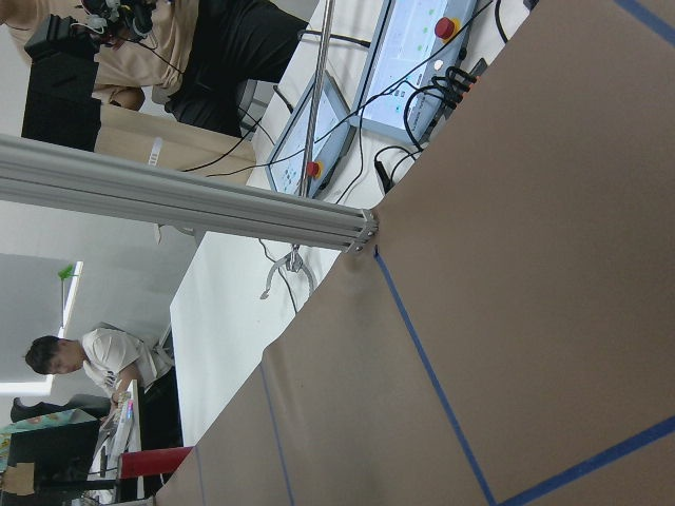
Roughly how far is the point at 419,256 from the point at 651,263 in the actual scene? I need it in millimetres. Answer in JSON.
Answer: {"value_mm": 271}
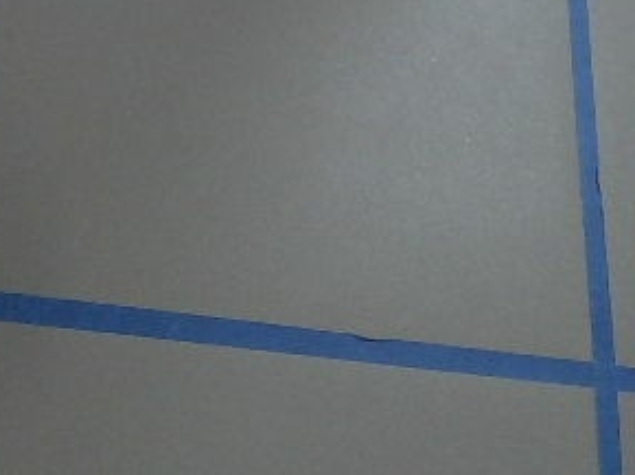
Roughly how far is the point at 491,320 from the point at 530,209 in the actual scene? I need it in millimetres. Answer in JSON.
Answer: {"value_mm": 52}
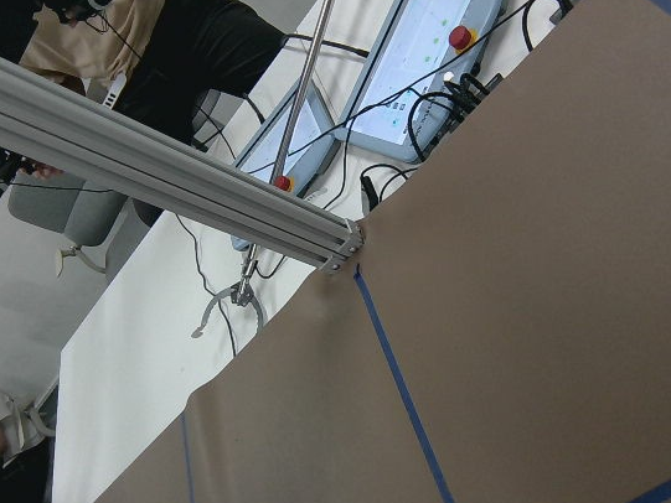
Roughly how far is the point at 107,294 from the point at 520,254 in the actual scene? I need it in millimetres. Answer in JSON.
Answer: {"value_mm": 1345}
